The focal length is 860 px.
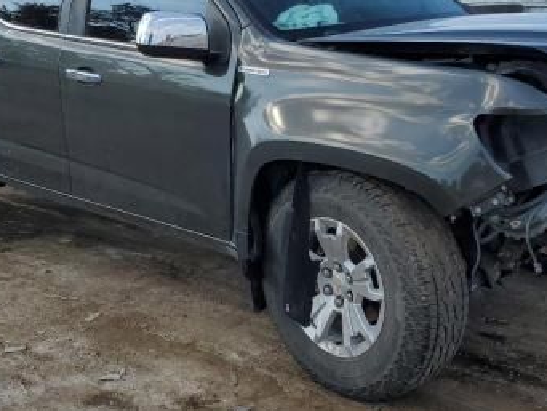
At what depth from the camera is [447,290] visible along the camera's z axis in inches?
121

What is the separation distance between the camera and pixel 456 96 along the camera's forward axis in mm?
2911

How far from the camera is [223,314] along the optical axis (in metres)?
4.40

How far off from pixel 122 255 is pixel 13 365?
156cm

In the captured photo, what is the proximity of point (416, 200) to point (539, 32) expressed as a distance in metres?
0.74

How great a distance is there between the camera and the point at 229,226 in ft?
12.3

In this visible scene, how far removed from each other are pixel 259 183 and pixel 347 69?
68cm

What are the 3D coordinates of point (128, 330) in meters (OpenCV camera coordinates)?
(-0.70, 0.60, 4.20)

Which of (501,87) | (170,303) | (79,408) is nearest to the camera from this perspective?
(501,87)

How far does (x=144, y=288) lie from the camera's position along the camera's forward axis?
4758 millimetres

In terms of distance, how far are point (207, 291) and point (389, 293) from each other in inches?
67.8

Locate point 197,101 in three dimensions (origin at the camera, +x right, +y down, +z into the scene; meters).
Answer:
(-0.33, -0.46, 3.73)

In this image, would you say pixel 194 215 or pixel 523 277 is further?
pixel 523 277

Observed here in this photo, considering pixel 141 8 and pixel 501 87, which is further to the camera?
pixel 141 8

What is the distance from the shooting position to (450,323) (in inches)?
123

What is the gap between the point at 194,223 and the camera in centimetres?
392

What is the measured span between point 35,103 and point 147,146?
0.95 metres

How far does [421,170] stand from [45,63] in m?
2.35

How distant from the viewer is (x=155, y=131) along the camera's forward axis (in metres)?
3.93

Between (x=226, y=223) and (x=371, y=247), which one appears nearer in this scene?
(x=371, y=247)

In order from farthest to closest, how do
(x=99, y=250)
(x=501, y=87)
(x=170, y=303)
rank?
(x=99, y=250)
(x=170, y=303)
(x=501, y=87)

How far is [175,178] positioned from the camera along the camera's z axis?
3.94m

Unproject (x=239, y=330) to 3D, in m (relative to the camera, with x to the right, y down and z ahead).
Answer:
(-0.17, 0.60, 4.21)
